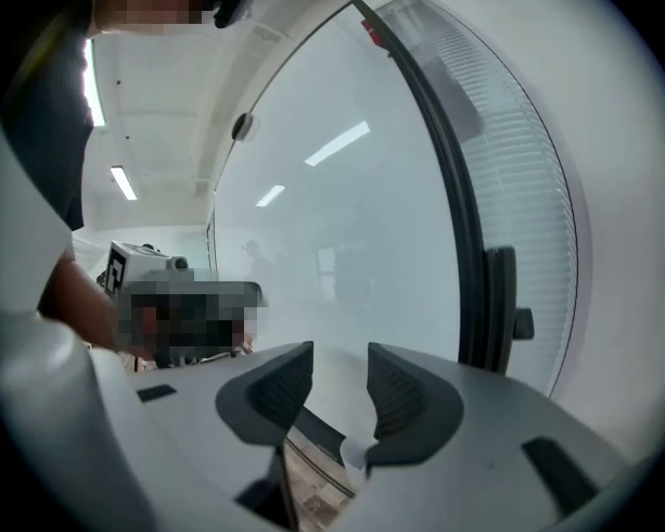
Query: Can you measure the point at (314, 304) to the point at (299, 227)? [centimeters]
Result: 12.8 centimetres
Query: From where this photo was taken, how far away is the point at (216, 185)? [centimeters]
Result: 89.4 centimetres
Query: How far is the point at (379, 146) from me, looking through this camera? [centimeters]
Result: 15.0 centimetres
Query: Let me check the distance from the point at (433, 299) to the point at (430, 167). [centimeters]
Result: 11.9 centimetres
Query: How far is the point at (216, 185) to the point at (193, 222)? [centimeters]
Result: 413.9 centimetres
